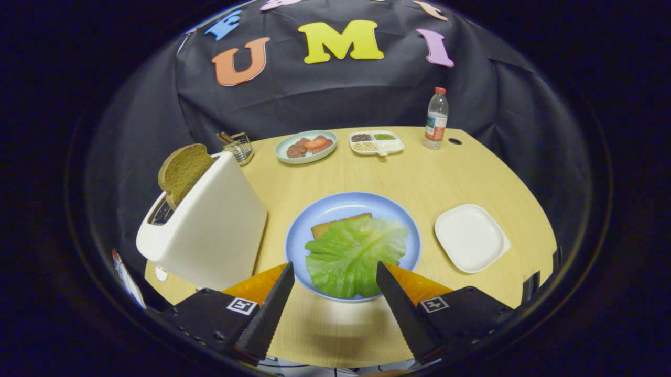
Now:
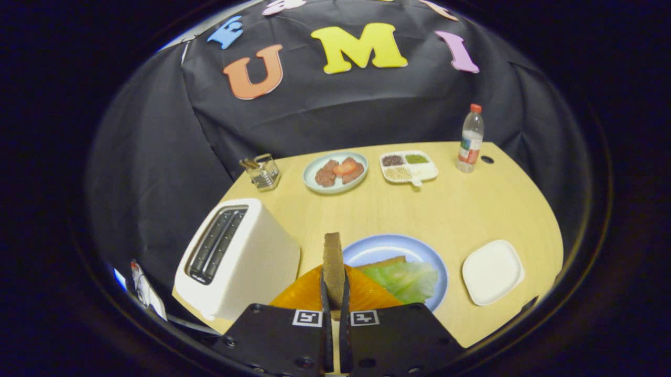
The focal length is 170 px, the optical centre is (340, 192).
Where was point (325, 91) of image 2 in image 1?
[303, 79]
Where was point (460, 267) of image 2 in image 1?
[431, 227]
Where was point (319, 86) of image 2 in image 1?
[298, 75]
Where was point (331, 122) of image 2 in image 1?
[305, 107]
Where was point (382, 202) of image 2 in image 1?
[349, 171]
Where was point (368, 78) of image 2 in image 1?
[345, 69]
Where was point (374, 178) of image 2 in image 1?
[343, 151]
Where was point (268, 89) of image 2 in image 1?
[249, 77]
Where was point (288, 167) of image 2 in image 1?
[261, 147]
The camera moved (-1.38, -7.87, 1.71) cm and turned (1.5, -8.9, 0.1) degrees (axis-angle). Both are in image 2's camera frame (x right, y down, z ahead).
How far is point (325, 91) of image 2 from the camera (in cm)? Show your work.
Match in image 1: (303, 79)
Lens distortion: too large to triangulate
Depth by eye ≈ 58.9 cm
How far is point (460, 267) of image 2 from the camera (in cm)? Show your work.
Match in image 1: (431, 227)
Lens distortion: too large to triangulate
Depth by eye ≈ 21.7 cm
